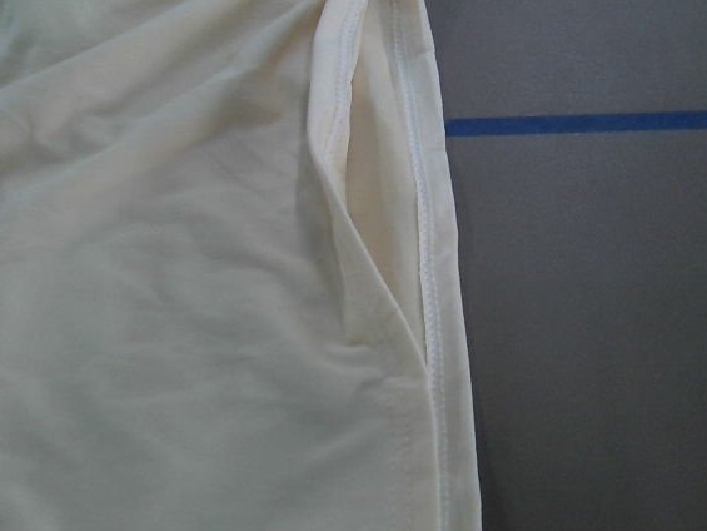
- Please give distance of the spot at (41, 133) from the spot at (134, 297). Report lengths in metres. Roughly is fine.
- about 0.10 meters
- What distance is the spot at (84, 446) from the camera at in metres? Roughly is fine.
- about 0.24 meters
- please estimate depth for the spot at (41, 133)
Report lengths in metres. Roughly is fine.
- about 0.29 meters
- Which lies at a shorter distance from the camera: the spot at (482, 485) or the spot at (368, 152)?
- the spot at (482, 485)
